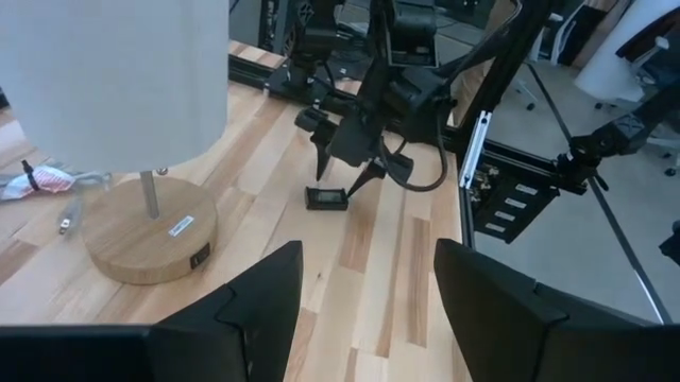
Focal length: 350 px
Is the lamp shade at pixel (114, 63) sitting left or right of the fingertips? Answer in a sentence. To grasp the lamp shade at pixel (114, 63), the jaws have to slide left.
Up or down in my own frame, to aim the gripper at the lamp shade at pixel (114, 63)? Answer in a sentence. In the tool frame, the vertical direction toward the lamp shade at pixel (114, 63) is up.
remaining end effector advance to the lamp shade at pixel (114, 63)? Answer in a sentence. In the gripper's forward direction, the gap from the tips to the lamp shade at pixel (114, 63) measures 12.7 cm.
